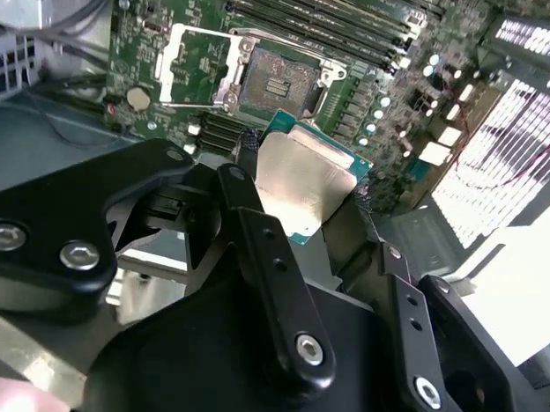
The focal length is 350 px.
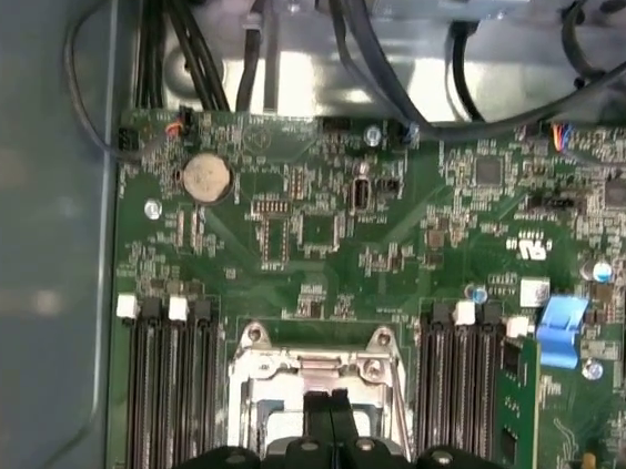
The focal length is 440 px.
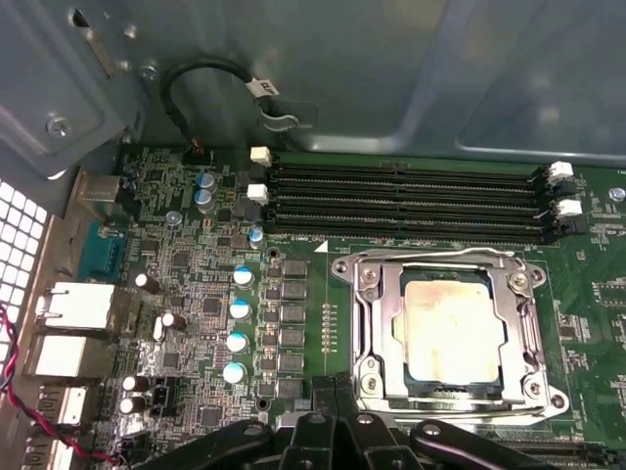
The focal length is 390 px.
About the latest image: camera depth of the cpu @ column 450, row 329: 7 in.
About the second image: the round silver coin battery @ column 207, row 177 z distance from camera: 7 in.
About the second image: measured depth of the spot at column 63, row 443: 6 in.
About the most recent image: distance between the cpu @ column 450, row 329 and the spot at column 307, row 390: 3 in.
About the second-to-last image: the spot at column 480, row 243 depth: 8 in.
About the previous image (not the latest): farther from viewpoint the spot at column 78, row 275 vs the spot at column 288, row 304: The spot at column 288, row 304.
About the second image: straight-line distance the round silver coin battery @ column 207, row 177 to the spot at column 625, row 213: 7 in.
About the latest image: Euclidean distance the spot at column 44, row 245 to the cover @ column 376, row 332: 5 in.
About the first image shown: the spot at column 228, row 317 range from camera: 3 in.
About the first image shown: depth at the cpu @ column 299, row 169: 6 in.
